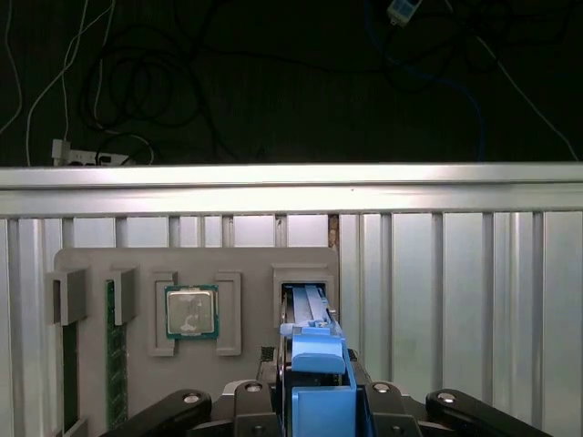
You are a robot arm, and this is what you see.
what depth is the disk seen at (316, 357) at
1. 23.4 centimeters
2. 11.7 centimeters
2
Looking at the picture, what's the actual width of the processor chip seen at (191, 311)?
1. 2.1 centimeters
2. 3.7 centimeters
2
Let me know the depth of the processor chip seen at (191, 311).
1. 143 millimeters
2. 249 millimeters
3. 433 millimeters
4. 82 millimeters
2
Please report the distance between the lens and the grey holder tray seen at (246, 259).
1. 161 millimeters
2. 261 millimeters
2
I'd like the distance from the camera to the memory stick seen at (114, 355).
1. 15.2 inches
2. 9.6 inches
2
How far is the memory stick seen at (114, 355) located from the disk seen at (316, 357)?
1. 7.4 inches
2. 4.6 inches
1
